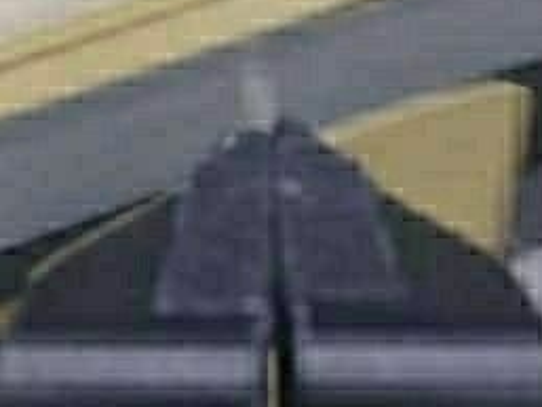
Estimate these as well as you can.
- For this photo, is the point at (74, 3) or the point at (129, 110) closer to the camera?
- Pretty sure it's the point at (74, 3).
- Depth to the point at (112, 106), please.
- Estimated at 6.1ft.
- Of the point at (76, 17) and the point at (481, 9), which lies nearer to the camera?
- The point at (76, 17) is closer to the camera.
